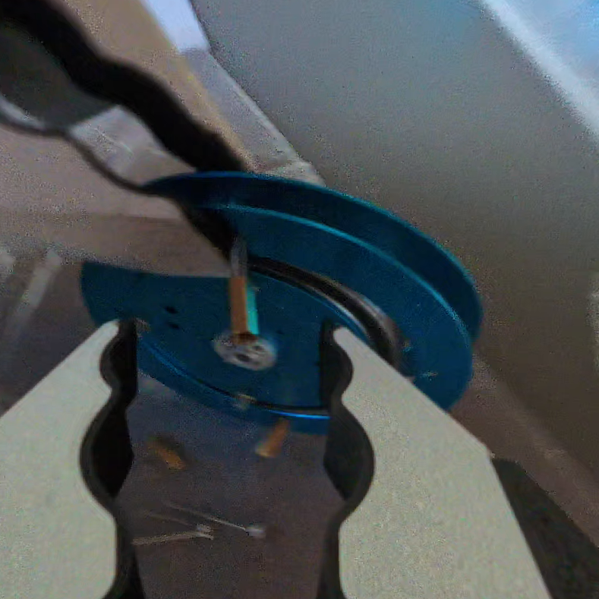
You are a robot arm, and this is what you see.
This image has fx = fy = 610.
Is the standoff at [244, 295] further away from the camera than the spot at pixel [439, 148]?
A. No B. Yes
A
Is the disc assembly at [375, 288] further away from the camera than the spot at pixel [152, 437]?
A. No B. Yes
A
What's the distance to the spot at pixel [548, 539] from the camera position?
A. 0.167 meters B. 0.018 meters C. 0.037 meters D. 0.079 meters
D
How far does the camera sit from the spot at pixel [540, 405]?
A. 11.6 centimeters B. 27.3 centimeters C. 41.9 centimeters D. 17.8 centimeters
B
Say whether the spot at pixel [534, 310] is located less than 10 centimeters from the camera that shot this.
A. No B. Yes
A
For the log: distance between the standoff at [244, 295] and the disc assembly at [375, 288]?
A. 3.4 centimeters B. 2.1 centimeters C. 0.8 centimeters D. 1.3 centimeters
A
